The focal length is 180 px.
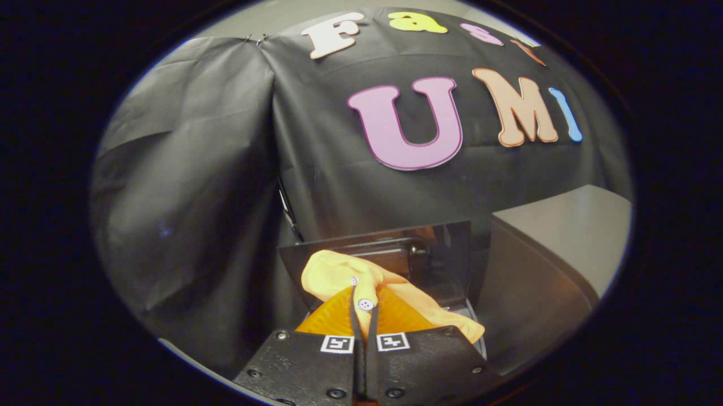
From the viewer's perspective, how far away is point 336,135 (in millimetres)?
493

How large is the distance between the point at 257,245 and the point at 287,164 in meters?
0.250

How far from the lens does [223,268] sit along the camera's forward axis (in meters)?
0.281

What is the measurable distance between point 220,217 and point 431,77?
2.124ft

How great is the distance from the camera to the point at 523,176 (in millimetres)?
415

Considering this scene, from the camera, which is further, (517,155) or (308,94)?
(308,94)

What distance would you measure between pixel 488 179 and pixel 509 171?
0.081m

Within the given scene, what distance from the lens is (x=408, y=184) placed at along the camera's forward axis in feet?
1.652

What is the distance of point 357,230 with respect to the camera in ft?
1.865

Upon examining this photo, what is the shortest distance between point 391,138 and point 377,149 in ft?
0.169

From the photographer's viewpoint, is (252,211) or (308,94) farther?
(308,94)

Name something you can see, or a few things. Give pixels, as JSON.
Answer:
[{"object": "grey box-like cabinet", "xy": [565, 242]}, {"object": "orange garment", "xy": [333, 273]}]

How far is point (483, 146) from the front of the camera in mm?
414

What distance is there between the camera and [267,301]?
1.230ft

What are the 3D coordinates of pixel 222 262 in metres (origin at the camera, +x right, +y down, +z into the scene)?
(-0.301, 0.124, 0.282)

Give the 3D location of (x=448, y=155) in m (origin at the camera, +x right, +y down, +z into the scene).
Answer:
(0.220, -0.173, 0.449)

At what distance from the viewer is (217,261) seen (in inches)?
10.68

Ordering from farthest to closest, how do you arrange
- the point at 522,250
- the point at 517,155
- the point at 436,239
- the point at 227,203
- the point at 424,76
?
the point at 517,155
the point at 424,76
the point at 227,203
the point at 436,239
the point at 522,250
